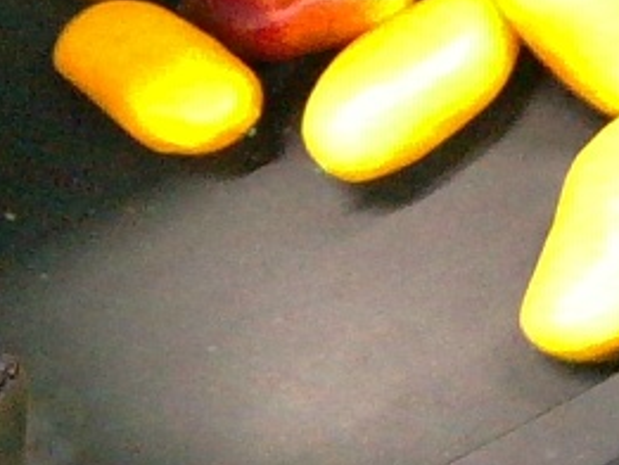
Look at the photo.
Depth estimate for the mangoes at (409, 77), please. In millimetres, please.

394

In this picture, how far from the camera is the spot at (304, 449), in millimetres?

389

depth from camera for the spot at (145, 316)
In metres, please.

0.437

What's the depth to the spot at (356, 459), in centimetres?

37.9

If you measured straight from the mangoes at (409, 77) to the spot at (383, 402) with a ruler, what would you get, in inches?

5.3

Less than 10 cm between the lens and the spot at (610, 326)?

No

